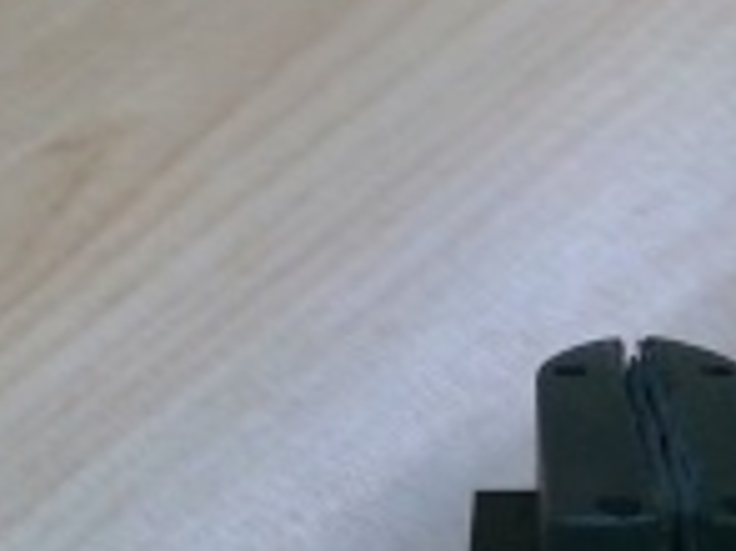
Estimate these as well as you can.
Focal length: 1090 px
Give me the depth of the spot at pixel column 347, row 222. No need to be exact.
=> 15 centimetres
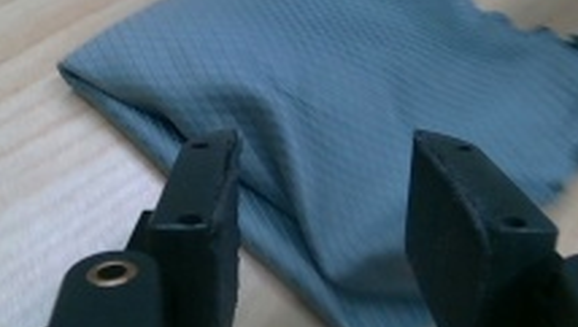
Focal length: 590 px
Give me the depth of the spot at pixel column 244, row 106. No need to be exact.
=> 14 centimetres
